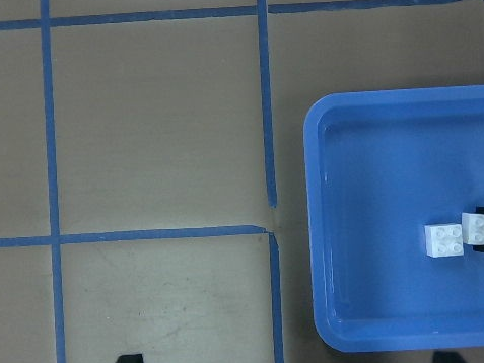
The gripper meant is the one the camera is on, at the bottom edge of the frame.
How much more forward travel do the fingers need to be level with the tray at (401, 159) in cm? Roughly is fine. 36 cm.
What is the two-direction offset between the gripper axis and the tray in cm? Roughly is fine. Right 15 cm, then up 5 cm.
